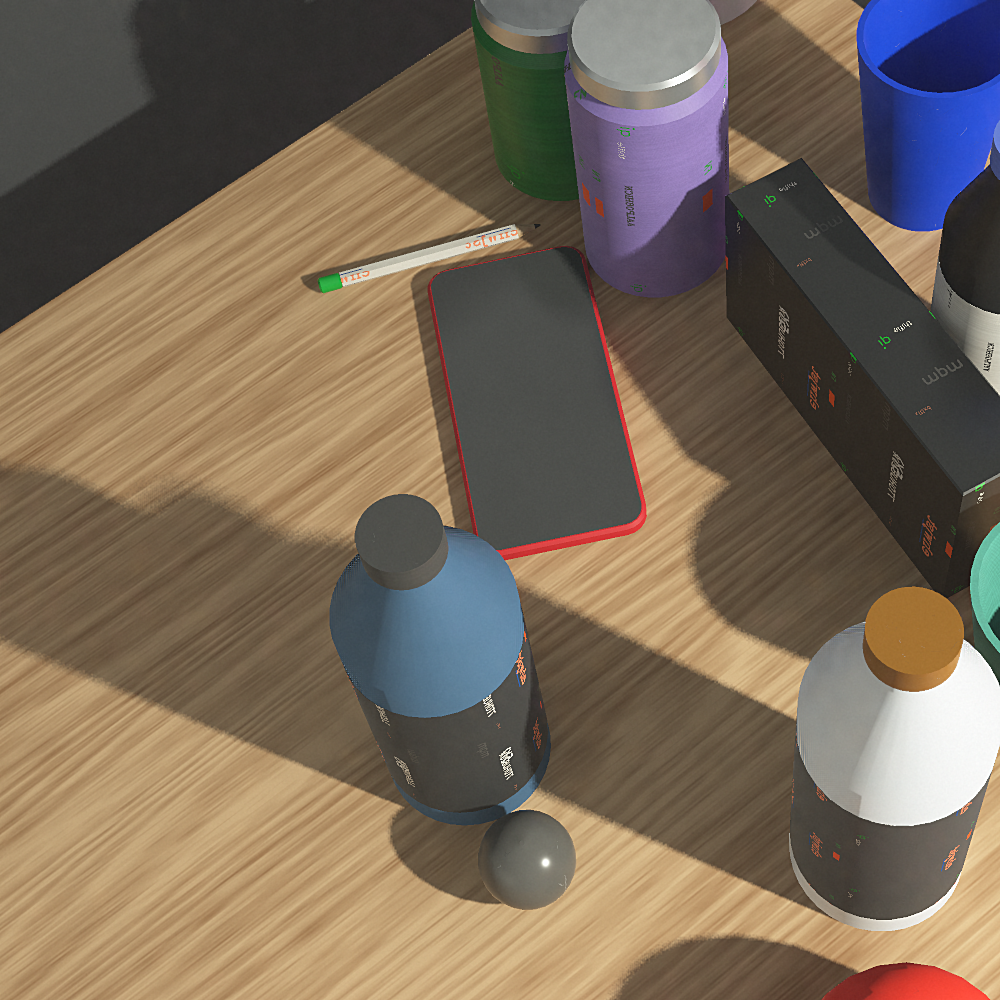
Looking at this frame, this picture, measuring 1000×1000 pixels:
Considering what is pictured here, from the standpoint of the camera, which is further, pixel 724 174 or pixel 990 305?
pixel 724 174

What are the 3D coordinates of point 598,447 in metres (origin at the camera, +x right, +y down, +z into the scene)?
(0.044, -0.024, 0.852)

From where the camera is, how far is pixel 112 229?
117.3cm

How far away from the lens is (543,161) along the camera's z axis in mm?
902

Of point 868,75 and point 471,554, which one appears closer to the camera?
point 471,554

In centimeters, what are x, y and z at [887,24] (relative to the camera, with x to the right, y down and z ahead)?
(17.4, -21.3, 85.1)

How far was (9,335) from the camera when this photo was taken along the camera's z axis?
0.931 m

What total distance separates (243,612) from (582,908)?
7.99 inches

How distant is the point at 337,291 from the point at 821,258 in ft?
0.824

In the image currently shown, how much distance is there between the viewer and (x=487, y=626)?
2.181ft

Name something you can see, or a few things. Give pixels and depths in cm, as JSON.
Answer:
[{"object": "ball", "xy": [527, 859], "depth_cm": 72.9}, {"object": "phone", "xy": [535, 403], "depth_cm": 86.7}]

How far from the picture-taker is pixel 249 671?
0.825 metres

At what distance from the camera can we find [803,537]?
0.827 meters

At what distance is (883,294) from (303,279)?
296 mm

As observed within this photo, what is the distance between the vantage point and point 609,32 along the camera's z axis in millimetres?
789

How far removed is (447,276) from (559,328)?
0.208ft

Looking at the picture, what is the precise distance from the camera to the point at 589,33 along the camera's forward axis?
2.590 ft

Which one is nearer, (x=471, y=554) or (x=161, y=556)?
(x=471, y=554)
